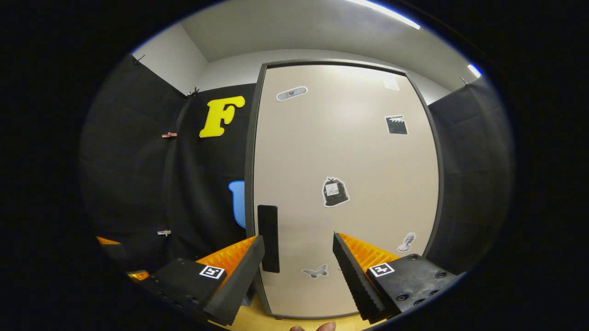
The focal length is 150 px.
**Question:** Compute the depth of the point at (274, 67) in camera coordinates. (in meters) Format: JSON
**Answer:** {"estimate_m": 0.262}

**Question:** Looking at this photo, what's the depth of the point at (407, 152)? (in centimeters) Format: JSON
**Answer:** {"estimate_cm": 20.8}

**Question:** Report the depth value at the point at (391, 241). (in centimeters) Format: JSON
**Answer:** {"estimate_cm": 19.2}

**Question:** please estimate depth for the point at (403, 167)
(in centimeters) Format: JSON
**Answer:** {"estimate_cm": 20.6}

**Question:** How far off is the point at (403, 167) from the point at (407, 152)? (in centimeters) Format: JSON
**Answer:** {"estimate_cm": 3.3}

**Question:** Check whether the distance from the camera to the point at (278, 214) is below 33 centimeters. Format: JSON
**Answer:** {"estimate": true}

